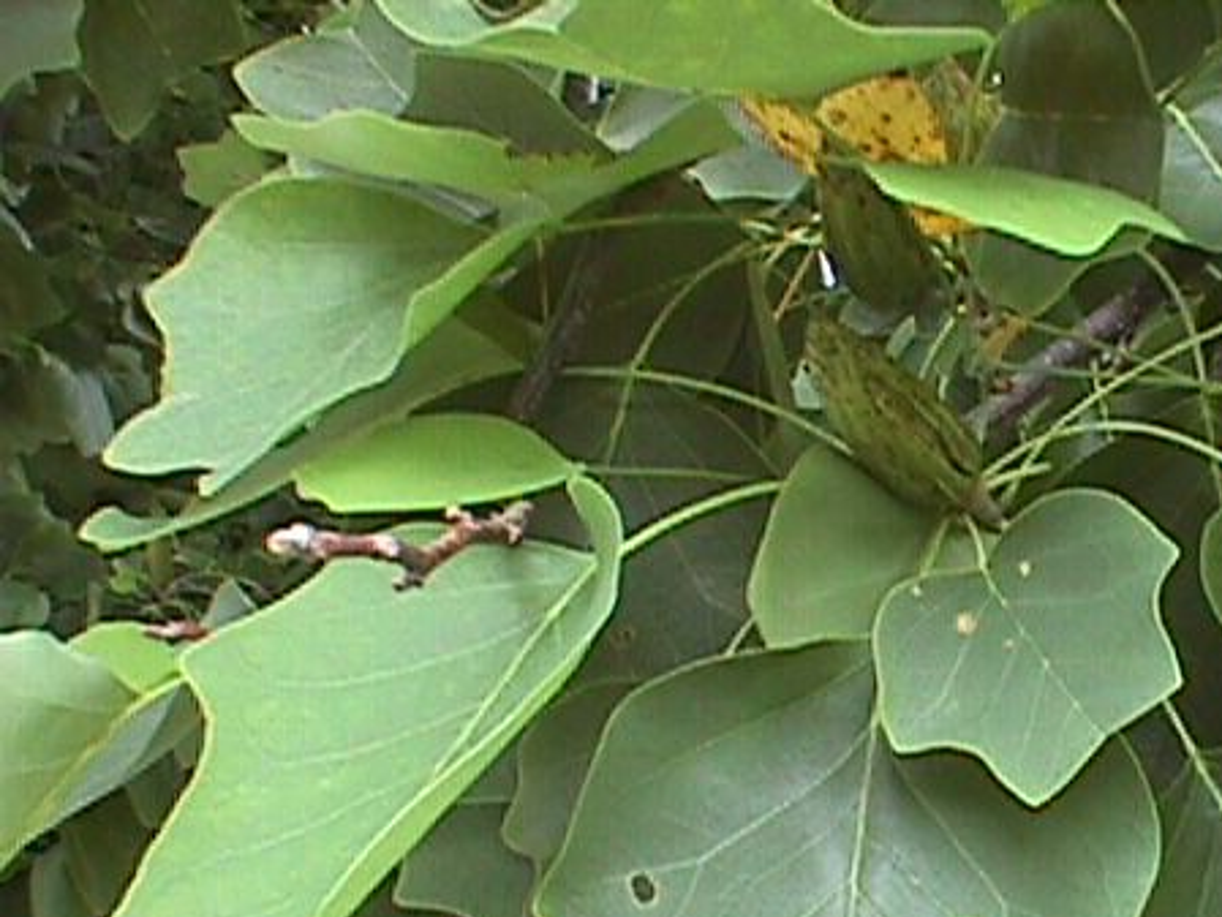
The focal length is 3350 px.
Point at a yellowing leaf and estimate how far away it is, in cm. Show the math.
Pixel: (864, 131)
Opposite edges: (738, 102), (951, 153)
Apparent size = √((951 - 738)² + (153 - 102)²) = 219 px
Physical size ≈ 4.5 cm
Depth = focal length · physical size / apparent size = 3350 · 4.5 / 219 = 68.8 cm
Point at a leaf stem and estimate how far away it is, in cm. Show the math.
Pixel: (698, 512)
Opposite edges: (624, 545), (779, 480)
Apparent size = √((779 - 624)² + (545 - 480)²) = 168 px
Physical size ≈ 3.5 cm
Depth = focal length · physical size / apparent size = 3350 · 3.5 / 168 = 69.8 cm
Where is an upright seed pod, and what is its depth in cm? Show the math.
Pixel: (896, 423)
Opposite edges: (809, 325), (994, 526)
Apparent size = √((994 - 809)² + (526 - 325)²) = 273 px
Physical size ≈ 5.7 cm
Depth = focal length · physical size / apparent size = 3350 · 5.7 / 273 = 69.9 cm
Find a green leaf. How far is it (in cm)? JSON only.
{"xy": [831, 885], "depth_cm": 65.2}
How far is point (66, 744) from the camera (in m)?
0.722
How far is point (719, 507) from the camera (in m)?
0.731
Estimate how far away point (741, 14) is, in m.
0.614
